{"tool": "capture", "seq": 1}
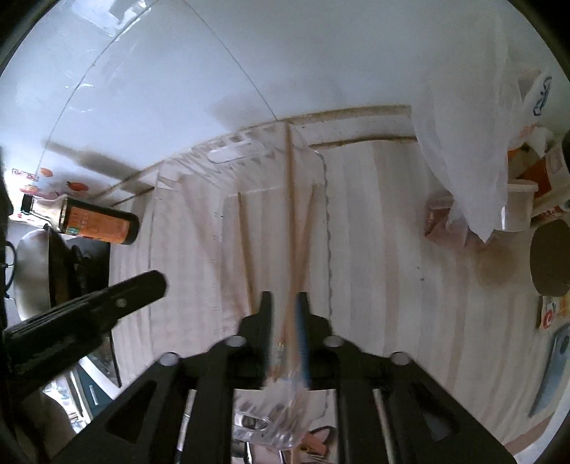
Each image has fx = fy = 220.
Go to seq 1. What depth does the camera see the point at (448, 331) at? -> 16.8 centimeters
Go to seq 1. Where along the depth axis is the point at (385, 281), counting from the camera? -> 20.1 centimeters
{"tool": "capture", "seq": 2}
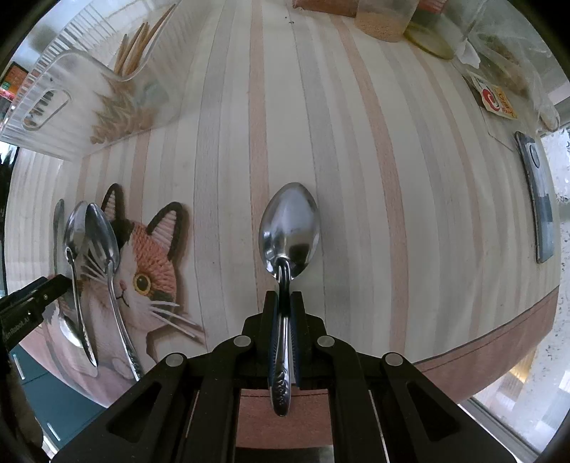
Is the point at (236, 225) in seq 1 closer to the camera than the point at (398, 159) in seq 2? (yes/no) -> no
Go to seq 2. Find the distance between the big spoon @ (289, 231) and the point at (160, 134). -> 12.6 centimeters
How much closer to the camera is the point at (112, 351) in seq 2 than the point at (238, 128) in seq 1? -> 9.2 centimeters
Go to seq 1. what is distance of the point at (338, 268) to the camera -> 21.9 centimeters
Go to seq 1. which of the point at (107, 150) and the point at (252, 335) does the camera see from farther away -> the point at (107, 150)
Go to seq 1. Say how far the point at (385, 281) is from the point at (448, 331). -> 9.5 centimeters
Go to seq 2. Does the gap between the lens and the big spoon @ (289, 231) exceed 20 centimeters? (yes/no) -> no
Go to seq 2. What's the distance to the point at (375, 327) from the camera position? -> 12.1 centimeters
